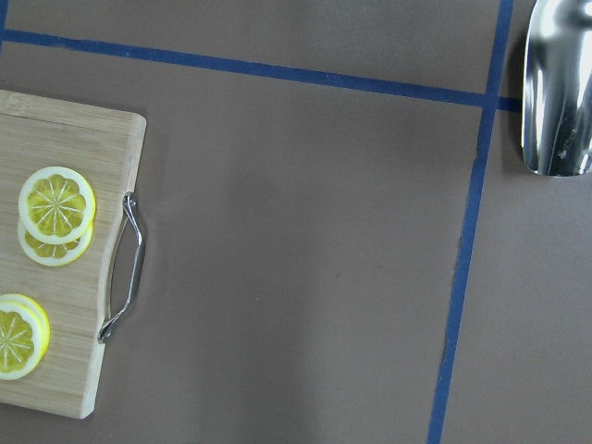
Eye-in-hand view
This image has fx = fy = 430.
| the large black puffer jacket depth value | not in the image |
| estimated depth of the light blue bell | no light blue bell visible |
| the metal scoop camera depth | 12 inches |
